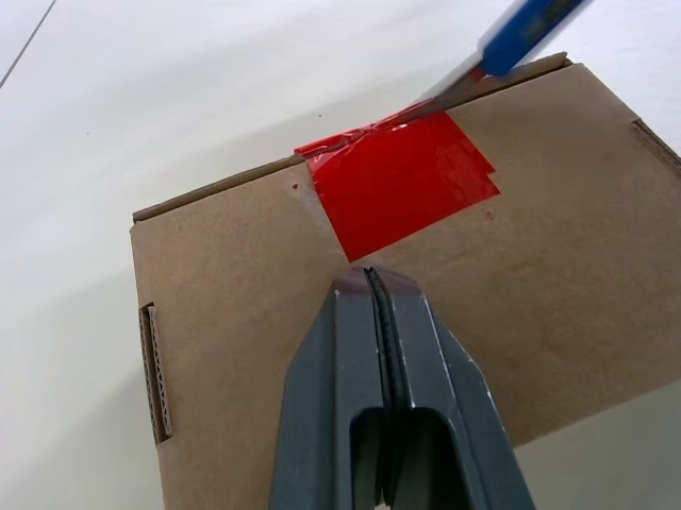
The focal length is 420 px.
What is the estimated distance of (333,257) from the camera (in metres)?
0.112

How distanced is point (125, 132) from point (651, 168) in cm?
23.4

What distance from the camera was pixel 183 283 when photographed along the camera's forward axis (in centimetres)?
11.4

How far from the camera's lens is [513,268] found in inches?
4.09

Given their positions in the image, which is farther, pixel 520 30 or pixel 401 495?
pixel 520 30

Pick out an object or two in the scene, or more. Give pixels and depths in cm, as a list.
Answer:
- red tape (400,180): 12.4 cm

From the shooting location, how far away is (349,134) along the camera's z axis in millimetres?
135

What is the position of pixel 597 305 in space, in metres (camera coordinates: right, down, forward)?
(0.060, 0.011, 0.096)

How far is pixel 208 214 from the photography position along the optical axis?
0.124 m

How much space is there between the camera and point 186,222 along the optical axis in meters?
0.123

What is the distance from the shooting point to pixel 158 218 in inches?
4.97

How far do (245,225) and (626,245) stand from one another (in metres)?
0.100

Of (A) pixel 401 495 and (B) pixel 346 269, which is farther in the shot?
(B) pixel 346 269

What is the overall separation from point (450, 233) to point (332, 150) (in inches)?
1.83

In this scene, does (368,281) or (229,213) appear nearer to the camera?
(368,281)

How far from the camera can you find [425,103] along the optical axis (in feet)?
0.444

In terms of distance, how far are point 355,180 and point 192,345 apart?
65 mm

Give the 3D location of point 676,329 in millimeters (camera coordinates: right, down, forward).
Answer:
(75, 16, 92)
